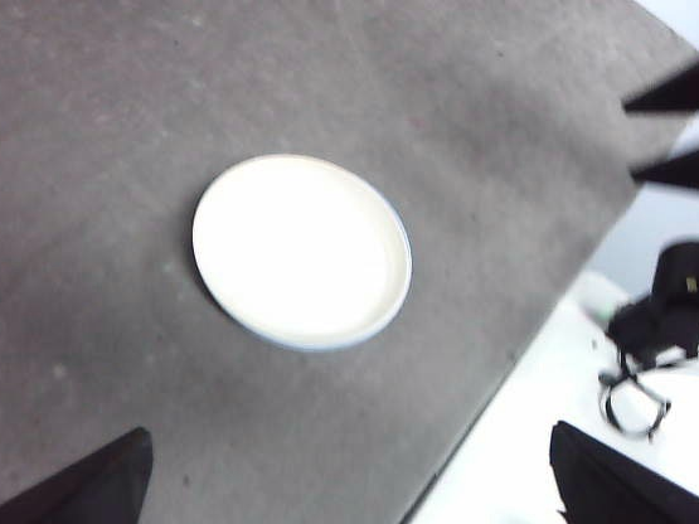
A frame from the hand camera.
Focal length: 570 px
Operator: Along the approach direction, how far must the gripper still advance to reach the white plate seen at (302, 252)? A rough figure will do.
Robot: 43 centimetres from the fingertips.
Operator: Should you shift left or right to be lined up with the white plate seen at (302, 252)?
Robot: Easy: left.
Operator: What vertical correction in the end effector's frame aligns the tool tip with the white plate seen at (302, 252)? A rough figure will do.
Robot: You'd move 8 centimetres down.
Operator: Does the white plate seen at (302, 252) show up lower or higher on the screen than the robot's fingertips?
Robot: In the 2D image, the white plate seen at (302, 252) appears higher than the robot's fingertips.
